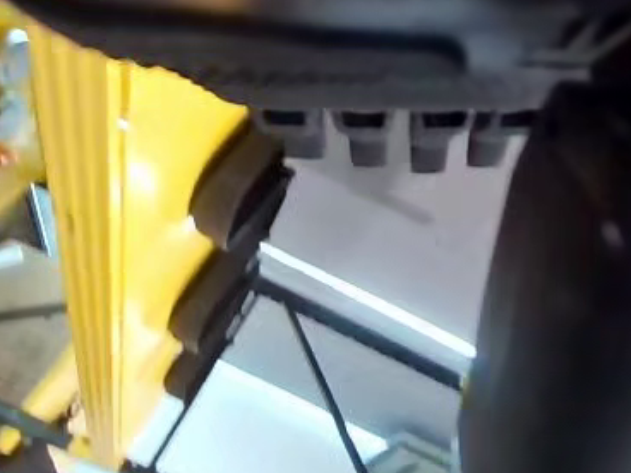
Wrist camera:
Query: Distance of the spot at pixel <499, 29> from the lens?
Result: Close to 1.8 in.
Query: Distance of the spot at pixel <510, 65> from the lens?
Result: Close to 1.9 in.
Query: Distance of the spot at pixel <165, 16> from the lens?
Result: Close to 2.0 in.
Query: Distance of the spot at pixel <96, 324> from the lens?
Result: Close to 21.1 in.
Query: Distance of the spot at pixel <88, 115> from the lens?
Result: Close to 11.8 in.
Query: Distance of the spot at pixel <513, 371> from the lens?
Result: Close to 2.1 in.
